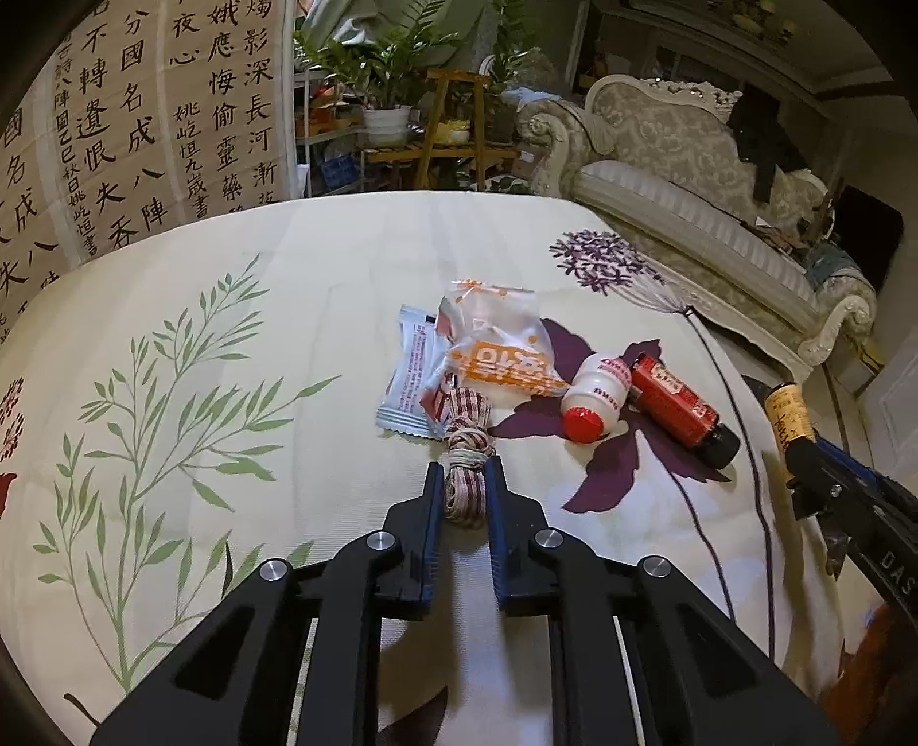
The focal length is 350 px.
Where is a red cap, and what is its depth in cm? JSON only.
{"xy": [583, 424], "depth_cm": 13.7}
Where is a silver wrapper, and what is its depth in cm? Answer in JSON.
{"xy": [411, 373], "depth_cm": 15.2}
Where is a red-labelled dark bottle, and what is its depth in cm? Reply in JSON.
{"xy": [677, 402], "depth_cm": 14.4}
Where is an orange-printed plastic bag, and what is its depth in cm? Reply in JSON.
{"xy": [494, 350], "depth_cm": 15.4}
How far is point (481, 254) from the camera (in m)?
0.243
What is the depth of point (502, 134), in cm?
102.9
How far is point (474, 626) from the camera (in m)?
0.097
